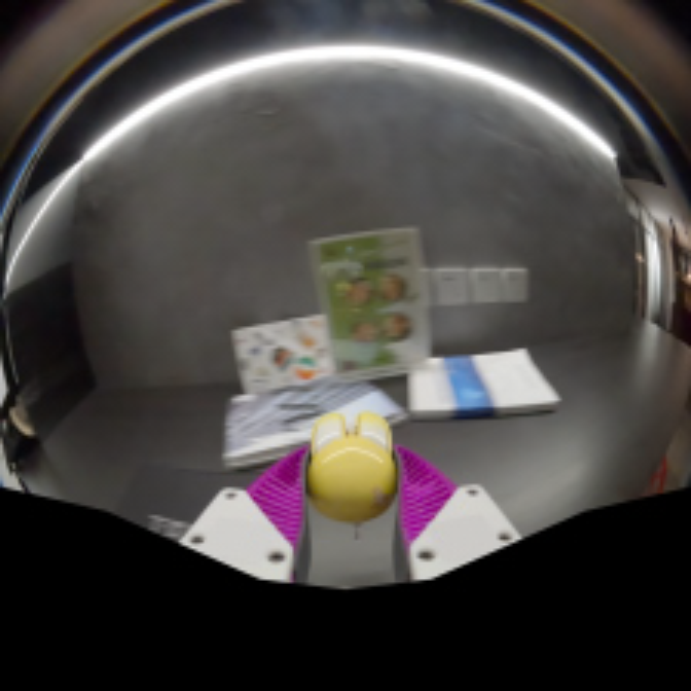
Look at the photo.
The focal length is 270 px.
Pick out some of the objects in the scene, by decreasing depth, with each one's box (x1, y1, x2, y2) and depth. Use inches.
- white wall socket: [432, 268, 469, 305]; 24.3 in
- white wall socket: [472, 268, 503, 302]; 24.3 in
- white wall socket: [503, 268, 528, 302]; 24.3 in
- white patterned card: [231, 315, 333, 395]; 24.1 in
- white wall socket: [420, 268, 435, 305]; 23.9 in
- green picture book: [312, 228, 429, 379]; 21.4 in
- white paper stack: [407, 349, 561, 420]; 18.8 in
- white paper stack: [225, 379, 407, 469]; 17.8 in

